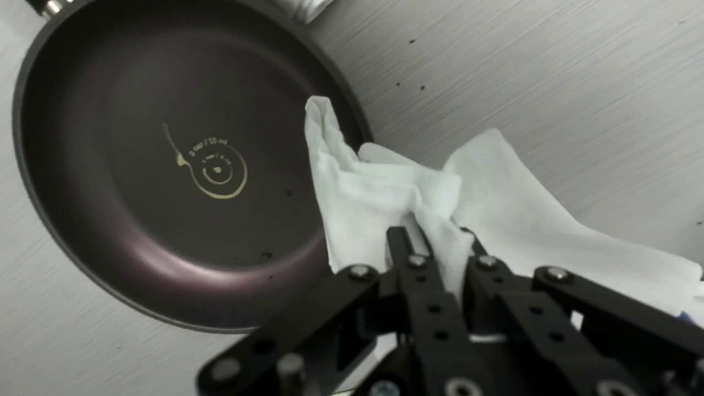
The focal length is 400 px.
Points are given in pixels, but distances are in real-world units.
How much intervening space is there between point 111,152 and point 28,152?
6.3 centimetres

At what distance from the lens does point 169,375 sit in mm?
535

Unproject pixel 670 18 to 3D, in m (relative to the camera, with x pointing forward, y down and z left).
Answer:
(0.297, -0.133, -0.233)

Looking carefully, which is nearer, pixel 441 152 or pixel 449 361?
pixel 449 361

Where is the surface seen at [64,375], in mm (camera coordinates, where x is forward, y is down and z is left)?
(556, 242, 397)

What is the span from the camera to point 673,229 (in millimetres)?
370

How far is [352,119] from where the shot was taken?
0.30m

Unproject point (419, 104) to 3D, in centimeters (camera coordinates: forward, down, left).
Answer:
(34.5, -8.1, -5.7)

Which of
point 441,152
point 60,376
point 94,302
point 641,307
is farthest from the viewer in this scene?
point 60,376

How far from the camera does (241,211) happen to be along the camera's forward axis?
40.8 cm

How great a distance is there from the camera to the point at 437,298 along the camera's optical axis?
0.335 ft

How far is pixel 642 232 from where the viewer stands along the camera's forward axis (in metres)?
0.38

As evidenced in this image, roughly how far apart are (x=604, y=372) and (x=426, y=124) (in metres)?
0.29

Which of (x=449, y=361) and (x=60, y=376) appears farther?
(x=60, y=376)

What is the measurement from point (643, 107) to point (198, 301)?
43.9 cm

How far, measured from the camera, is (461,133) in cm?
35.2

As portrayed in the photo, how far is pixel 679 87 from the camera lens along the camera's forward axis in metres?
0.32

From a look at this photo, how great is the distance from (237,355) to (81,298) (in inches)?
20.11

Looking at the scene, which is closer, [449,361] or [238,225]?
[449,361]

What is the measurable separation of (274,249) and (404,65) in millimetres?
225

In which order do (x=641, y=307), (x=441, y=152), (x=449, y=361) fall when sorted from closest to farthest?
(x=449, y=361)
(x=641, y=307)
(x=441, y=152)

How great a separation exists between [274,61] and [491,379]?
1.045 ft

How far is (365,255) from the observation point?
0.568 ft
